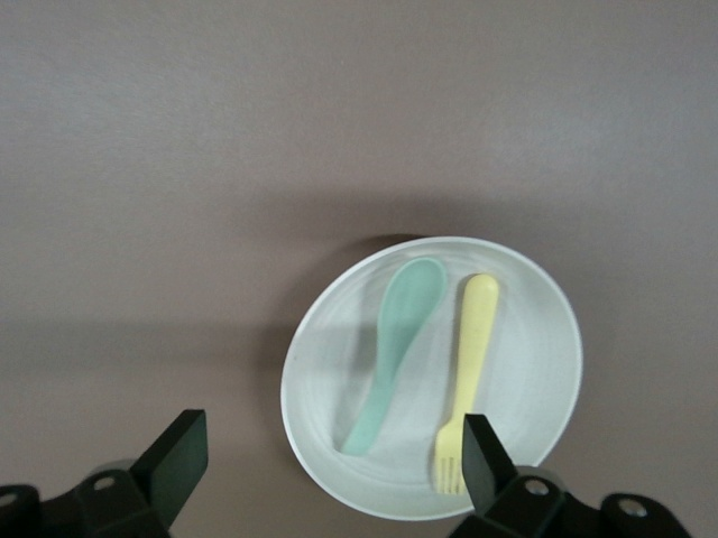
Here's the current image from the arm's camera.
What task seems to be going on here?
The gripper seems to be either placing utensils on a plate or picking them up from it.
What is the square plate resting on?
The plate is round; it's on a plain greyish-brown surface.
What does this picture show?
A round white plate holding a mint green spoon and a pale yellow fork sits on a plain greyish-brown surface, with two black gripper fingers at the bottom of the view.
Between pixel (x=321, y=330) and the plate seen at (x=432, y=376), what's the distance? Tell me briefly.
Roughly 8.6 centimeters in a straight line.
